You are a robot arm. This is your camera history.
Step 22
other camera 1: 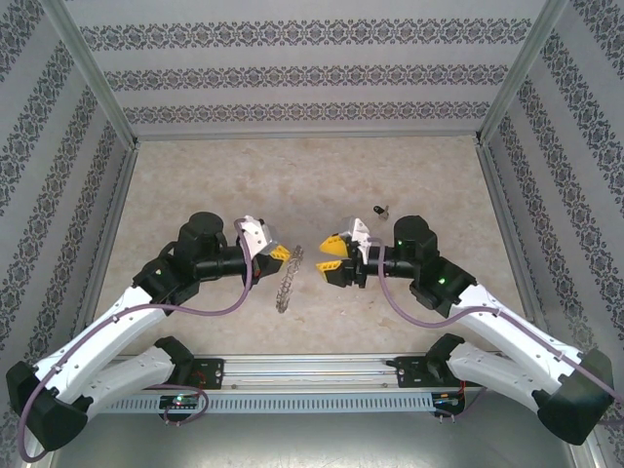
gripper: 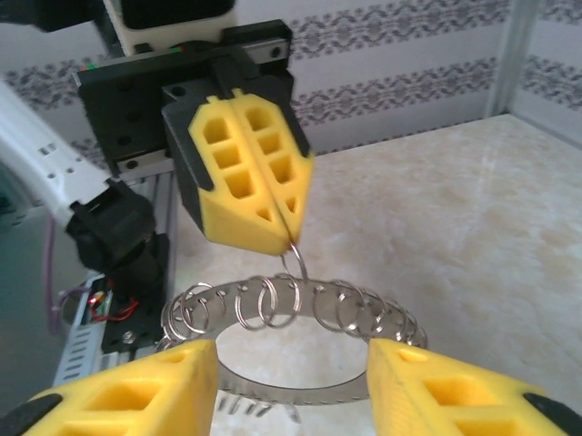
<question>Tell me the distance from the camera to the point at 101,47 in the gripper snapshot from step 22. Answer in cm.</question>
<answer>About 57.4 centimetres.</answer>
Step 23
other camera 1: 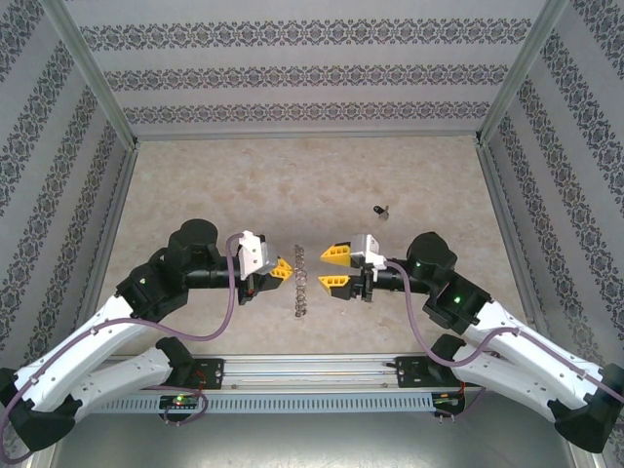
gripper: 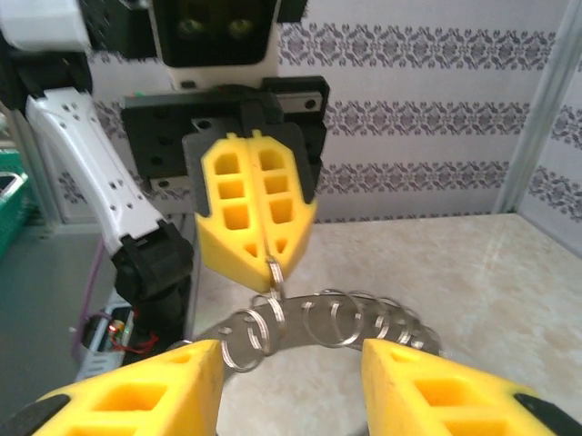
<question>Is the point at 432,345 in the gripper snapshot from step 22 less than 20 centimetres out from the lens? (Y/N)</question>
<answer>N</answer>
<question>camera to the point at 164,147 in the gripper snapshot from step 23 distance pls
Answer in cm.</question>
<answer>The camera is 17.1 centimetres from the point at 164,147 in the gripper snapshot from step 23.</answer>
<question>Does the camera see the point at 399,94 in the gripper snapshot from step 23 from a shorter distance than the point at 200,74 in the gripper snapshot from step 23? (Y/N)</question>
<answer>N</answer>
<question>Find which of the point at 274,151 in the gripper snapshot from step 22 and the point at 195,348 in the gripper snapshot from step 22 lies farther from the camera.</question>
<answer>Farther: the point at 274,151 in the gripper snapshot from step 22</answer>
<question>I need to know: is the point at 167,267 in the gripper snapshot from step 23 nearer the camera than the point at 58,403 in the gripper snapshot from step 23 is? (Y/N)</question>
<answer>N</answer>
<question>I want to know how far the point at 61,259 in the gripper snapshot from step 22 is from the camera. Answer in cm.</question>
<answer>55.6 centimetres from the camera.</answer>
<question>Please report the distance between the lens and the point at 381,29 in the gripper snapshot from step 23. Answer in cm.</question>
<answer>Around 64.8 centimetres.</answer>
